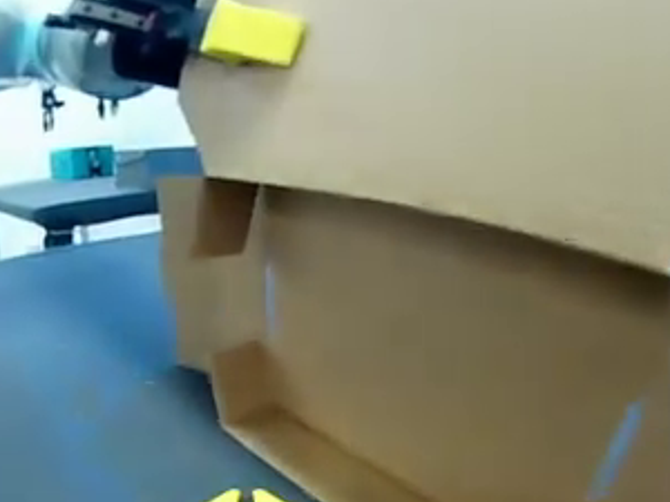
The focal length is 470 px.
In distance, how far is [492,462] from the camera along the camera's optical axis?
17.7 centimetres

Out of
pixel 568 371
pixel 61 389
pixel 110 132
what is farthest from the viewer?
pixel 110 132

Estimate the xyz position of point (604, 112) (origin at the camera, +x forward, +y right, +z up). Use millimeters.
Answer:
(103, 71, 37)

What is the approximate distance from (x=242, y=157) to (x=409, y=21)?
0.294 ft

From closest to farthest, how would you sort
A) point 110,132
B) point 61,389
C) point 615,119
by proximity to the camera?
point 615,119, point 61,389, point 110,132

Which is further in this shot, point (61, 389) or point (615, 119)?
point (61, 389)

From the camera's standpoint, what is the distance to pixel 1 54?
30.0 centimetres

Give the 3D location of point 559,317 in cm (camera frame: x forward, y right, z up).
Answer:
(15.1, 8.0, -2.1)

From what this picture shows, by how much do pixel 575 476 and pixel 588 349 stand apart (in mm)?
52

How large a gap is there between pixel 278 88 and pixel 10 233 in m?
2.880

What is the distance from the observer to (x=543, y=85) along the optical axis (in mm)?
114

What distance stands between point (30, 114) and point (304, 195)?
3.041 meters

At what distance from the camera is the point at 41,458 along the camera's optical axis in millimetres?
197

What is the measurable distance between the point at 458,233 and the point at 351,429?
120 millimetres

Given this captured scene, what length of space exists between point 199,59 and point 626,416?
24.1 cm

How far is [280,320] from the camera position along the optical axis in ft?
0.822

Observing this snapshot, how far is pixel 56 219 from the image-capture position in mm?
1106

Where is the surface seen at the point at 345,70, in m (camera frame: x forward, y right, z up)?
(0.159, 0.006, 0.064)

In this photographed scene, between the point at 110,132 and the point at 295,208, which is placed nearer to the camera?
the point at 295,208

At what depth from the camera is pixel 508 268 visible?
16.3 centimetres

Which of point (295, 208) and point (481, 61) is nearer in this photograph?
point (481, 61)

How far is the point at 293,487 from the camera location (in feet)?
0.689

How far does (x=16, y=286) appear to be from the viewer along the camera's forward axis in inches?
18.22
